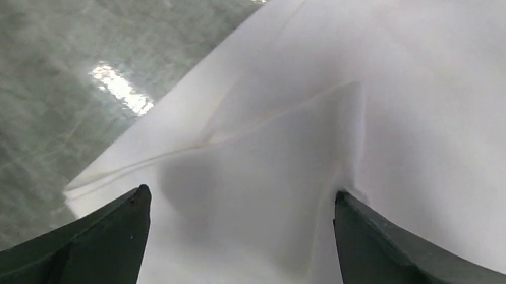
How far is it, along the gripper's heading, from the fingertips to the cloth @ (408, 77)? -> Approximately 0.039 m.
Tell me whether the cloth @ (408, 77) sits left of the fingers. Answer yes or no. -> No
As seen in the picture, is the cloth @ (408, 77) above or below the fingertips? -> Above.
